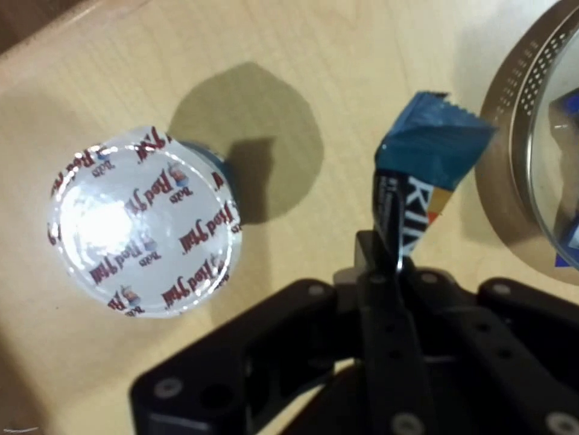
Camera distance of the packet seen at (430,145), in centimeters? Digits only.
14.0
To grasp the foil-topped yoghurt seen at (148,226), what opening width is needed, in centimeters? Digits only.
9.5
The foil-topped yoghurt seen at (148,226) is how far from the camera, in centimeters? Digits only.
22.1
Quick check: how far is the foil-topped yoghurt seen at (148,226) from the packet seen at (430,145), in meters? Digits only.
0.145
